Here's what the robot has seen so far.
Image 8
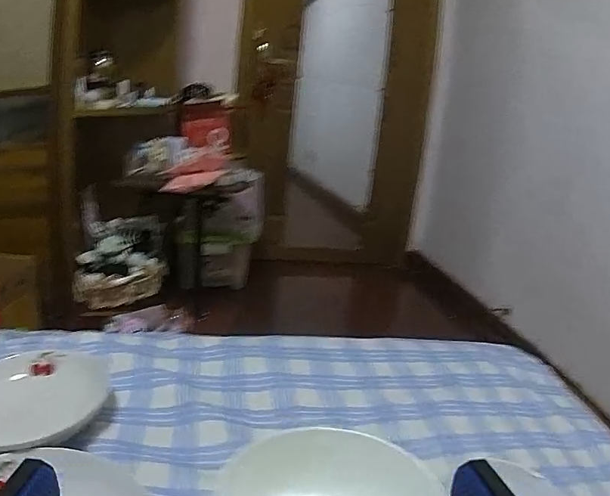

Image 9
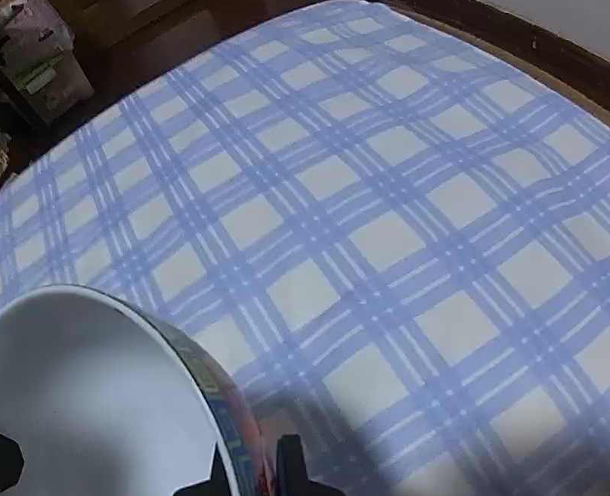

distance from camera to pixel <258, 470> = 9 centimetres
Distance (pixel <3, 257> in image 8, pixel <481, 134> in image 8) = 184 centimetres
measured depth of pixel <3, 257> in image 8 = 120 centimetres
